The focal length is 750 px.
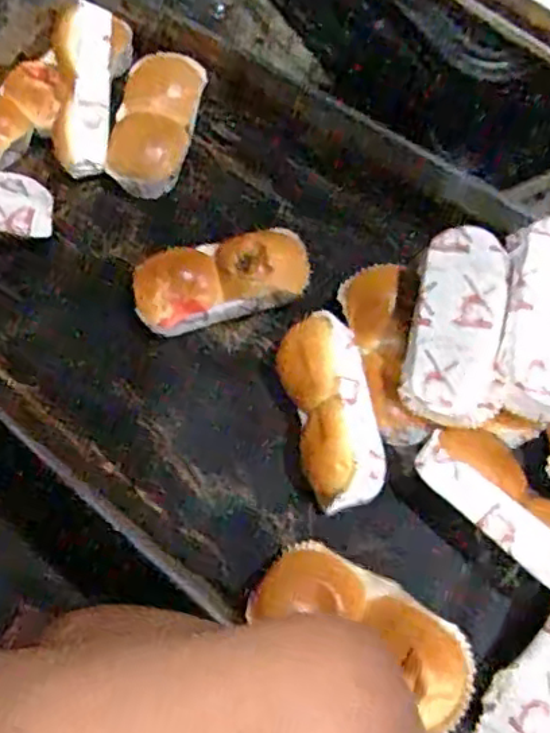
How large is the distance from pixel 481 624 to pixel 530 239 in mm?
275

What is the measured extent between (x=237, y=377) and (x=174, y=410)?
5.9cm

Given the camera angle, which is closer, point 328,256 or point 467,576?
point 467,576

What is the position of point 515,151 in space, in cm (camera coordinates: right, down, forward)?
(19.5, -17.4, 63.2)

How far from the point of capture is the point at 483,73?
0.641 meters

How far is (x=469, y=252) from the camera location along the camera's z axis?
551mm

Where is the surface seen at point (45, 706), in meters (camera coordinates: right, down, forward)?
(-0.090, 0.133, 0.284)

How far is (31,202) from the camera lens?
664mm

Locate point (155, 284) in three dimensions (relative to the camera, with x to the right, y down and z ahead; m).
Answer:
(-0.099, -0.067, 0.620)

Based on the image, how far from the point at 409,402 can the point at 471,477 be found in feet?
0.220

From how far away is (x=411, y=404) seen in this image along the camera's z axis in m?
0.538

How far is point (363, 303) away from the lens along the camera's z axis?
61.5 centimetres

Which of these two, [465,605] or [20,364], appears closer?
[465,605]

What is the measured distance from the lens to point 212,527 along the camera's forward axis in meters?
0.548

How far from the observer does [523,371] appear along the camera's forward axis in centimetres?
51.7

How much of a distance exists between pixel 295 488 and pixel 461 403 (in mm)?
141

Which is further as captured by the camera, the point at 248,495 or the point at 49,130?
the point at 49,130

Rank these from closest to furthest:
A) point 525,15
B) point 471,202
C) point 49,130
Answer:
1. point 525,15
2. point 471,202
3. point 49,130

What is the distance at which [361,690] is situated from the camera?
27.9cm

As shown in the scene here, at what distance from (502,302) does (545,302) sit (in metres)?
0.029

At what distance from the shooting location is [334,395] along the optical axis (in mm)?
551

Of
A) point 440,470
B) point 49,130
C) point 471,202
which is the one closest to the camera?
point 440,470

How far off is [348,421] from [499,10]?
344 millimetres
